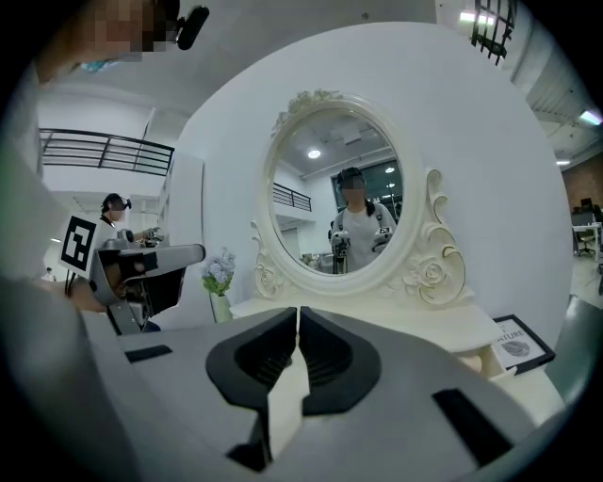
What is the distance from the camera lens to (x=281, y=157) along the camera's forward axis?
52.8cm

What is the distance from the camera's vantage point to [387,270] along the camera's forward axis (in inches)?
11.83

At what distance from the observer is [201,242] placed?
0.932 m

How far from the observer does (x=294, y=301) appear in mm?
462

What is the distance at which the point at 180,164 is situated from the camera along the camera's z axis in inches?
33.16

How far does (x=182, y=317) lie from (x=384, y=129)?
1397 mm

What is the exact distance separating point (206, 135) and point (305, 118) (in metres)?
1.257

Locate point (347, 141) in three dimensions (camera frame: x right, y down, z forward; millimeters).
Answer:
(141, -309, 395)

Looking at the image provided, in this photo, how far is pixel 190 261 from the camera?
5.79 inches

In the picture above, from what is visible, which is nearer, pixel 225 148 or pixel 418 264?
pixel 418 264

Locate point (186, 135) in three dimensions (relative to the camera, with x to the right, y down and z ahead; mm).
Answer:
(-1992, -1753, 1689)

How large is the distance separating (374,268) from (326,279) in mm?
138

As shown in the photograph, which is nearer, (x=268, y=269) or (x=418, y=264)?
(x=418, y=264)

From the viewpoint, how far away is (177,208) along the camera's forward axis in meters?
0.815

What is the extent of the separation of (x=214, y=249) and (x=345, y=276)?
0.839 m

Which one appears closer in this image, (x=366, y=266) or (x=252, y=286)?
(x=366, y=266)

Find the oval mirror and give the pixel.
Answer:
(340, 212)

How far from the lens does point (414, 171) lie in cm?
26.6
